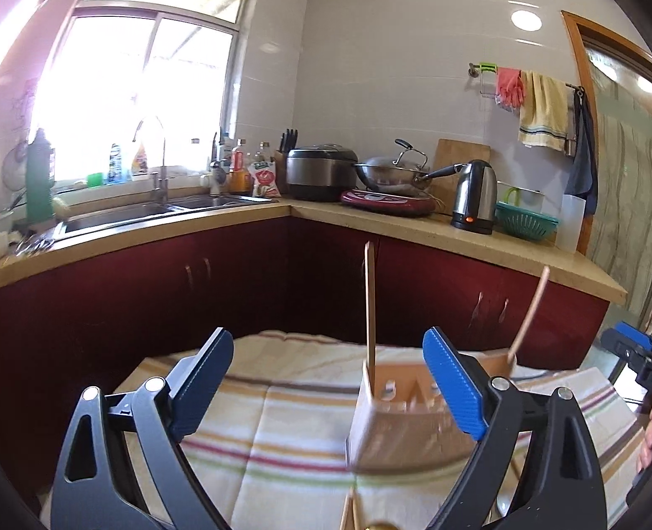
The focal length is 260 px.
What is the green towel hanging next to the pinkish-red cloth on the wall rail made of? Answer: The towel hanging next to the pinkish-red cloth is yellow, not green, and its material can't be confirmed from the photo.
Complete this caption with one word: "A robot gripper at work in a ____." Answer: Kitchen
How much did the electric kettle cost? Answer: Can't tell from the photo.
What's the range from the camera to the utensil holder at (396,414)? Answer: about 17.8 centimeters
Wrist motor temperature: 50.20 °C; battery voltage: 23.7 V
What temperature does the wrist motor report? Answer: The wrist motor reports 50.20 °C.
